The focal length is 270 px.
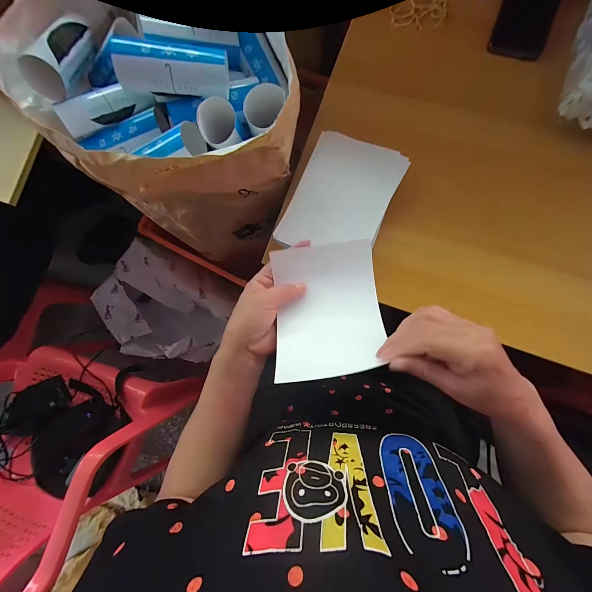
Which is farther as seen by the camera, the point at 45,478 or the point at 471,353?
the point at 45,478

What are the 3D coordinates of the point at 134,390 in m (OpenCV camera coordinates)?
(-0.400, 0.234, 0.674)

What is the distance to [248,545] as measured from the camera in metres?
0.181

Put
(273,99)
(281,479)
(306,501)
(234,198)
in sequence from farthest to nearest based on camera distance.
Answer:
(234,198) > (273,99) > (281,479) > (306,501)

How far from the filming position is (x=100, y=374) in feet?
2.382

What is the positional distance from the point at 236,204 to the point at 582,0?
567mm

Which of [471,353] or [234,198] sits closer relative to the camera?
[471,353]

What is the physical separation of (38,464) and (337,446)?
85.4cm

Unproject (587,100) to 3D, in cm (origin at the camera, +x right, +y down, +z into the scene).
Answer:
(37.5, -25.1, 35.0)

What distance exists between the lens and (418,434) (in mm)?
272

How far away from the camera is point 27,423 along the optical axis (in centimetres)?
69.9

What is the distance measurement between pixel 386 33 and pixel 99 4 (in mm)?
427

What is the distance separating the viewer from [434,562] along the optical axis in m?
0.165

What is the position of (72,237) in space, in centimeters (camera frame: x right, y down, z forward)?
(-85.9, -22.5, 104.6)

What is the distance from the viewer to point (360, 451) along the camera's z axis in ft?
0.820

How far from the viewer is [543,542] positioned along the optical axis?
20.1 cm

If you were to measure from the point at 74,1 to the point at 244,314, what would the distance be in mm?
470

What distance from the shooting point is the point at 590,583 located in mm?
174

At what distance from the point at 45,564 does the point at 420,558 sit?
651mm

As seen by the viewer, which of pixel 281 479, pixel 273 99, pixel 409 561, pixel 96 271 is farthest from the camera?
pixel 96 271

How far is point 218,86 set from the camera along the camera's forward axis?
0.318 m

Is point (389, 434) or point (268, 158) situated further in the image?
point (268, 158)

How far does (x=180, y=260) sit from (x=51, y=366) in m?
0.440
